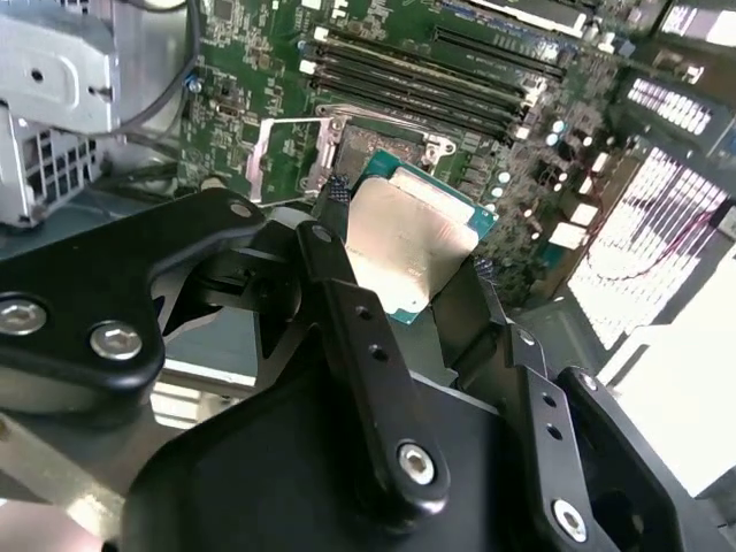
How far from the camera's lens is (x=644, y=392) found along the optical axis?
28.2cm

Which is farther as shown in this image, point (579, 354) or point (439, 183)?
point (579, 354)

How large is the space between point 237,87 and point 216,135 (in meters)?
0.038

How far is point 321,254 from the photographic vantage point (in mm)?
102

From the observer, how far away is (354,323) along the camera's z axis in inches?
3.20

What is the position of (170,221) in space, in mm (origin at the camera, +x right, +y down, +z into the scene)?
(-38, -10, 90)

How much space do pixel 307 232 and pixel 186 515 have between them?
0.069m

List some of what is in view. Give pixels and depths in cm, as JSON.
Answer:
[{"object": "cpu", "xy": [408, 246], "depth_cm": 14.7}]

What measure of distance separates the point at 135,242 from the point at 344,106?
0.848 feet

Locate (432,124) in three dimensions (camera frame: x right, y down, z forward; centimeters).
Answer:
(4.7, -10.4, 31.9)

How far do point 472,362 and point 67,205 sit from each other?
0.353 metres

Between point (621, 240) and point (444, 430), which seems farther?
point (621, 240)

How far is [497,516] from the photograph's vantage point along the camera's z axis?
2.70 inches

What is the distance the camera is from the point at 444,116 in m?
0.316

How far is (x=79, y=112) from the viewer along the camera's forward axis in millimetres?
240

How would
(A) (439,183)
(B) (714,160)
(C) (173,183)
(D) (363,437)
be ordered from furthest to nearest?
(C) (173,183)
(B) (714,160)
(A) (439,183)
(D) (363,437)

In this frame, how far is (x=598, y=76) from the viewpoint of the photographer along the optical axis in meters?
0.300

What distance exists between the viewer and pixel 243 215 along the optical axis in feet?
0.337
